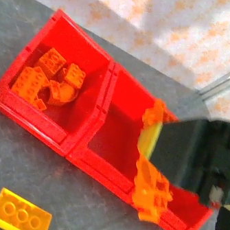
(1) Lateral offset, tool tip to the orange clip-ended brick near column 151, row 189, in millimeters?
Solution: right by 63 millimeters
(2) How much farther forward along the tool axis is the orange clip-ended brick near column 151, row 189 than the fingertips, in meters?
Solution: about 0.126 meters
